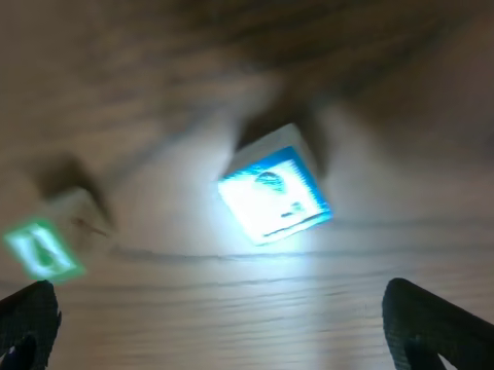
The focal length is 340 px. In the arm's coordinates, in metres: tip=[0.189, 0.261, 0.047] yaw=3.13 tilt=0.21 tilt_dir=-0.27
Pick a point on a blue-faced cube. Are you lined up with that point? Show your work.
Blue-faced cube: pixel (275, 195)
Spot straight below the gripper: (243, 212)
Offset right in the picture ≈ 0.015 m
Offset up in the picture ≈ 0.023 m
Picture right, in the arm's axes = (cos(yaw), sin(yaw)) = (cos(3.13), sin(3.13)) = (-1.000, 0.012)
Picture up, in the arm's axes = (-sin(yaw), cos(yaw)) = (-0.012, -1.000)
Move = offset right × picture right + offset up × picture up = 0.015 × (-1.000, 0.012) + 0.023 × (-0.012, -1.000) = (-0.015, -0.023) m
New position = tip + move = (0.189, 0.261) + (-0.015, -0.023) = (0.174, 0.238) m
Distance to move = √((-0.015)² + (-0.023)²) = 0.027 m
Lined up (within 0.02 m)? 0.027 ≥ 0.02, so no
